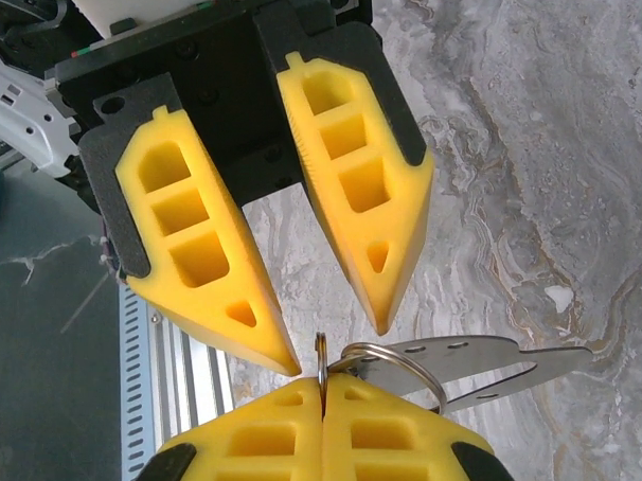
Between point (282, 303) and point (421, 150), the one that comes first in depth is point (421, 150).
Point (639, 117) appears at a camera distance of 0.36 meters.
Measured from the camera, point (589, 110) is 0.38 meters away.
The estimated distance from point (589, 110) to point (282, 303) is 0.34 meters.
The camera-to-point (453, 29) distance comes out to 0.48 meters.
